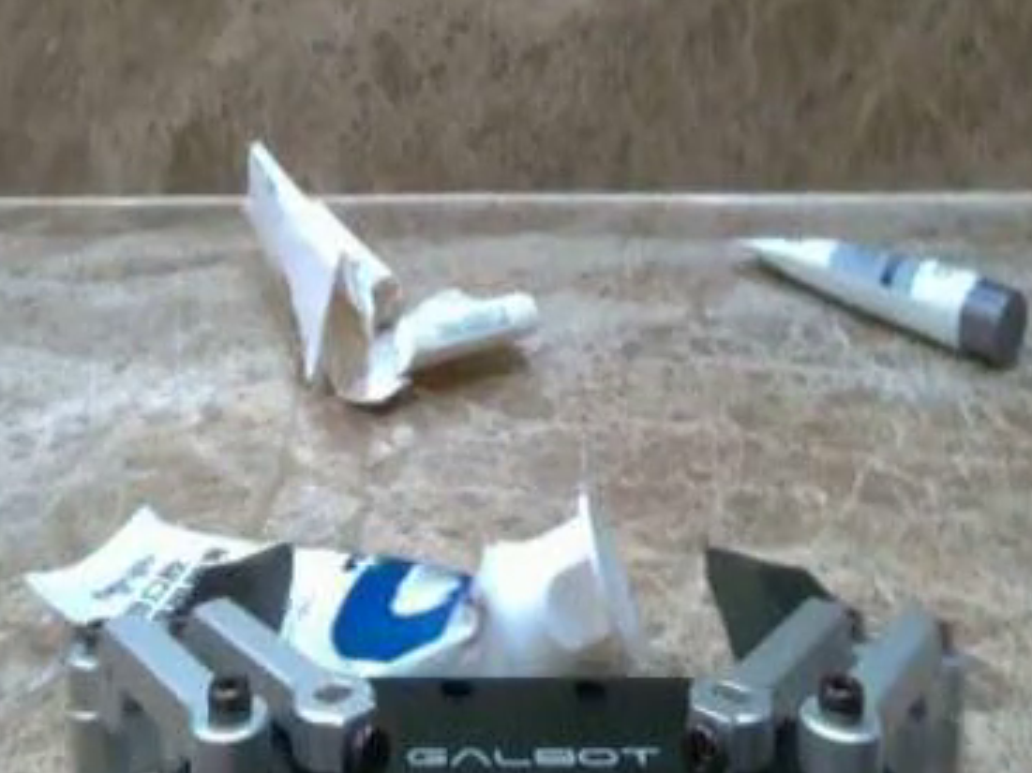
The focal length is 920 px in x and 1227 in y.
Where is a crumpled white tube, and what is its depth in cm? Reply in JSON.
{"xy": [350, 288], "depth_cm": 33.0}
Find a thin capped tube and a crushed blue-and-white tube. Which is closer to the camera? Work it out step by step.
Thin capped tube: pixel (884, 288), depth ≈ 34.8 cm
Crushed blue-and-white tube: pixel (406, 602), depth ≈ 22.6 cm
Depths: 22.6 < 34.8
Closer: crushed blue-and-white tube
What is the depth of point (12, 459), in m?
0.32
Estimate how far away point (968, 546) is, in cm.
24.7
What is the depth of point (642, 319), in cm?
37.3
